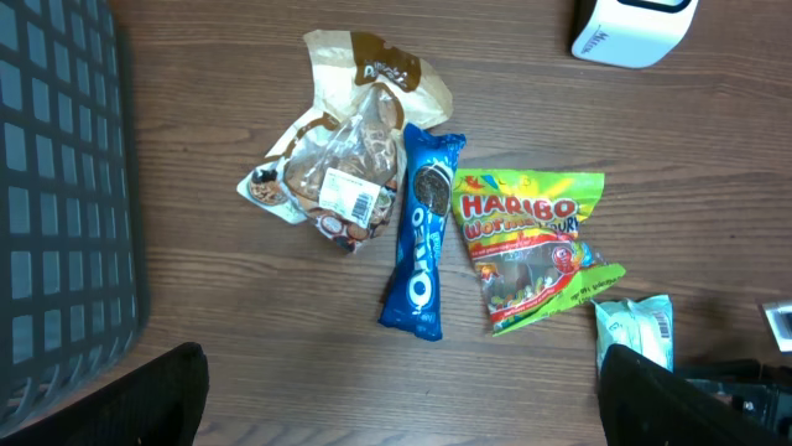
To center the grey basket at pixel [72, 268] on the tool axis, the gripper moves 21.8 cm left and 7.2 cm down.
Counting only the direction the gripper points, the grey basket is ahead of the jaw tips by 15.5 cm.
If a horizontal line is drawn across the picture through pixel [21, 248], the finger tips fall below it.
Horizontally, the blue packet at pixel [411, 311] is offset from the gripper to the right.
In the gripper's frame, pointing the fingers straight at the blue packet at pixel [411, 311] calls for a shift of 1.2 cm right and 15.4 cm down.
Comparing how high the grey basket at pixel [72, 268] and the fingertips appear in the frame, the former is higher.
